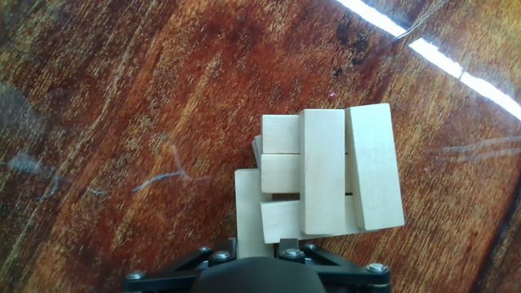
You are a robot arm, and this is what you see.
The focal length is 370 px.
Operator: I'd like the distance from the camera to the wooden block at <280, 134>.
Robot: ~234mm.
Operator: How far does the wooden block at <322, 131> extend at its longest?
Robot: ~75mm.
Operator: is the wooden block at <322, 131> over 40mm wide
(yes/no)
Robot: No.
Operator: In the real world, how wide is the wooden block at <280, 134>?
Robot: ~23mm.
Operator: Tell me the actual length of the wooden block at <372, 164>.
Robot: ~74mm.
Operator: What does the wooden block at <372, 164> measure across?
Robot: ~28mm.
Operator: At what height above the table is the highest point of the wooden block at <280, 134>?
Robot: ~90mm.
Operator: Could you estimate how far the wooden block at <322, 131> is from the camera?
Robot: ~224mm.
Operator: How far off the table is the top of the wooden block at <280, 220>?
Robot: ~92mm.
